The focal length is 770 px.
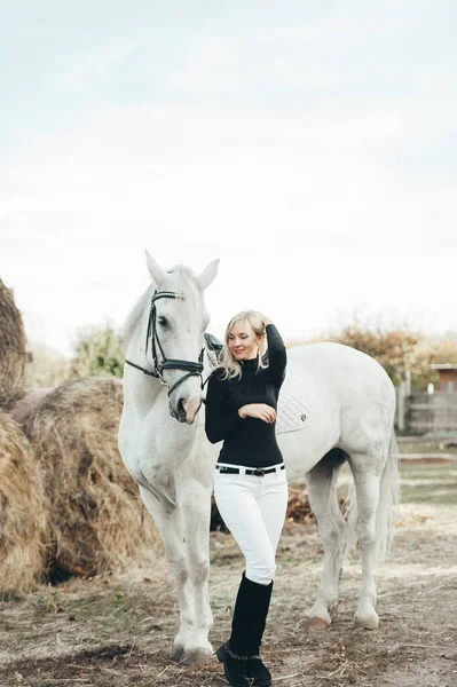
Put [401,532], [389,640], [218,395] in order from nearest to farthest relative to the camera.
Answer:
[218,395], [389,640], [401,532]

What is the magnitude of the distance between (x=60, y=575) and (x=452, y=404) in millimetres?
20449

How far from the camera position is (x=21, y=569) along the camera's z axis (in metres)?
5.60

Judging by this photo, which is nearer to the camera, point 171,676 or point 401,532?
point 171,676

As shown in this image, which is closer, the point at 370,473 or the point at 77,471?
the point at 370,473

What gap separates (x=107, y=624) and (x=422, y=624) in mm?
1989

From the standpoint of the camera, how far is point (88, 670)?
13.1 ft

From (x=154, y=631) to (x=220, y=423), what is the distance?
1.89m

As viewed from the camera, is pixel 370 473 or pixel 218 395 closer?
pixel 218 395

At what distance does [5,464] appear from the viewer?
221 inches

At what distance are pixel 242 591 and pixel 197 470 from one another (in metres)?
0.73

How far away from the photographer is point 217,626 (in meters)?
4.76

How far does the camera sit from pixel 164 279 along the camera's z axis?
3.77 meters

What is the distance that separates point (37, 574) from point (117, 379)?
1.73 meters

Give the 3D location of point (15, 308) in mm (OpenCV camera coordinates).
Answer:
(-1915, -314, 6883)

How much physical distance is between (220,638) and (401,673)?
1126mm

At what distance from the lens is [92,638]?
4.63m

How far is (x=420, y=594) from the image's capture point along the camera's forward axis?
544 cm

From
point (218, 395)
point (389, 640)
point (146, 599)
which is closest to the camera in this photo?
point (218, 395)

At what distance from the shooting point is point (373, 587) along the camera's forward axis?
15.8 feet

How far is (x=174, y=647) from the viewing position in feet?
13.5

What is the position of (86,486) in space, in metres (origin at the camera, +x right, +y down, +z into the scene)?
(-1.14, 1.14, 6.12)

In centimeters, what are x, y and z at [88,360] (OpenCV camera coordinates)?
(-222, 26, 1219)
